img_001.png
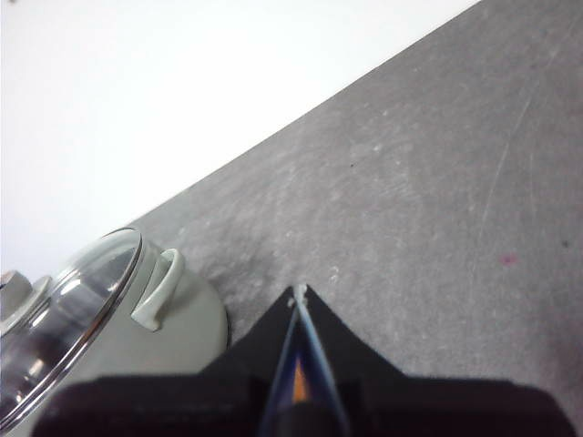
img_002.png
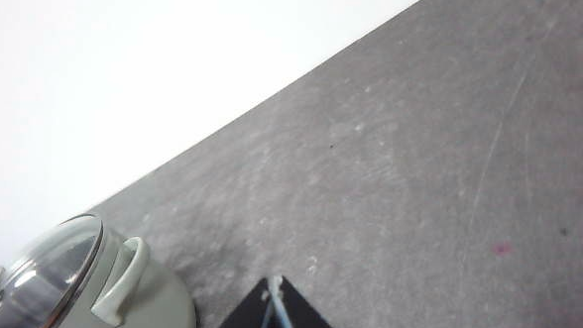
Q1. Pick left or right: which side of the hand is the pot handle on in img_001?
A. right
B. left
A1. B

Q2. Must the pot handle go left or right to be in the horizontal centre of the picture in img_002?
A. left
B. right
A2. B

